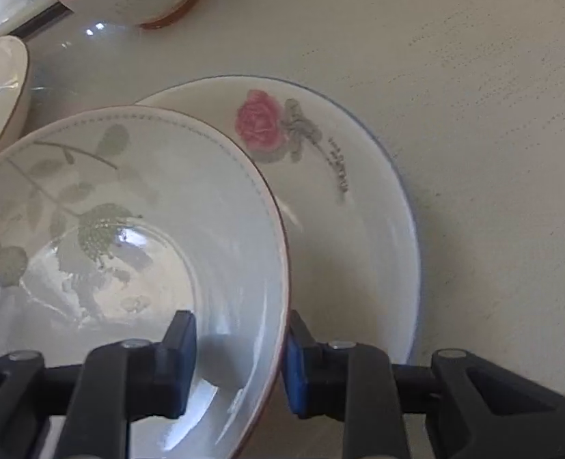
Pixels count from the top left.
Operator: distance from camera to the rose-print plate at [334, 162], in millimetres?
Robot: 199mm
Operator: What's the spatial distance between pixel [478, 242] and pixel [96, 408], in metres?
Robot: 0.161m
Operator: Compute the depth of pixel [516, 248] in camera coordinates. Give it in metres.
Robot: 0.183m
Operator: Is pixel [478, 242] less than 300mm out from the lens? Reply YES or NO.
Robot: YES
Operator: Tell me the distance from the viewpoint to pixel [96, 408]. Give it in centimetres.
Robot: 6.9cm
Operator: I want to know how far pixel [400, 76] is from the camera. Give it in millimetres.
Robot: 234mm
